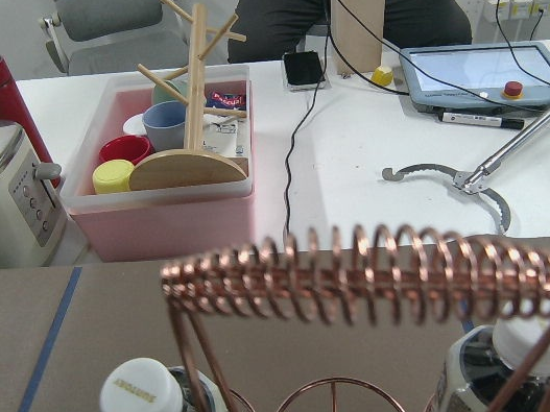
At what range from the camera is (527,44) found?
1011 mm

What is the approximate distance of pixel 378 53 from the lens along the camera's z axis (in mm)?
1005

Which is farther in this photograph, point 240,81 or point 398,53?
point 398,53

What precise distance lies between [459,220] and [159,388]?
1.933ft

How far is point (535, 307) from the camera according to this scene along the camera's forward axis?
9.5 cm

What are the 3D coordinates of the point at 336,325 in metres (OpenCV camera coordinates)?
(0.059, 0.114, 0.460)

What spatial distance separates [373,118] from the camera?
908 millimetres

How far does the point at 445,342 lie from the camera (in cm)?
43.8

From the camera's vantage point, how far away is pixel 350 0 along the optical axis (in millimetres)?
940

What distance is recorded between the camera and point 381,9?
95.5 centimetres

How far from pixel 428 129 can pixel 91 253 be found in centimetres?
59.8

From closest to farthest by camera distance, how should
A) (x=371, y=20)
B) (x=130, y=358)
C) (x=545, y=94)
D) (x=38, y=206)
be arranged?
(x=130, y=358) → (x=38, y=206) → (x=545, y=94) → (x=371, y=20)

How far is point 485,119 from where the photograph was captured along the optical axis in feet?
2.799

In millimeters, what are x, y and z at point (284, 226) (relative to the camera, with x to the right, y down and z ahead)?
(14, 31, 713)

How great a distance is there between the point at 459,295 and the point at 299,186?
685 mm

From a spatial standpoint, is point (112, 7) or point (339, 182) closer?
point (339, 182)

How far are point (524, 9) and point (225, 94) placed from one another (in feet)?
6.609

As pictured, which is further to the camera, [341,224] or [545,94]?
[545,94]

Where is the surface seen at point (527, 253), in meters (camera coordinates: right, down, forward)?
(0.051, 0.010, 0.097)

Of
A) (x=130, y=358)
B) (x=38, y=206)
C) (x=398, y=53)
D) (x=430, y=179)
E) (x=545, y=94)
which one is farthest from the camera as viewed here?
(x=398, y=53)

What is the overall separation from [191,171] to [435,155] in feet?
1.414

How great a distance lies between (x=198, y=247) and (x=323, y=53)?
65.8cm

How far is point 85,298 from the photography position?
51.0 centimetres
